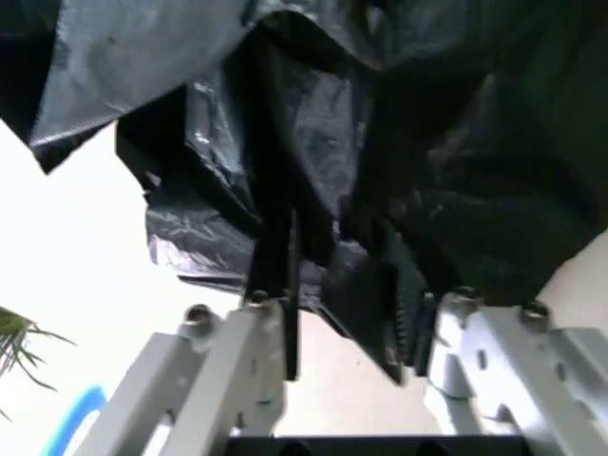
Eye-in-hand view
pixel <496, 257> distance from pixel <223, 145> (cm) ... 18.6
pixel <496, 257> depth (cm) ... 20.8
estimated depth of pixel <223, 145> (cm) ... 14.6
